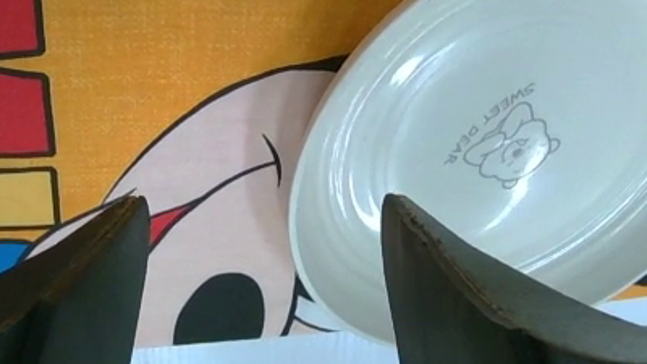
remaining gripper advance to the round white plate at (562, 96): 9.1 cm
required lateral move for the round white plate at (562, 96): right
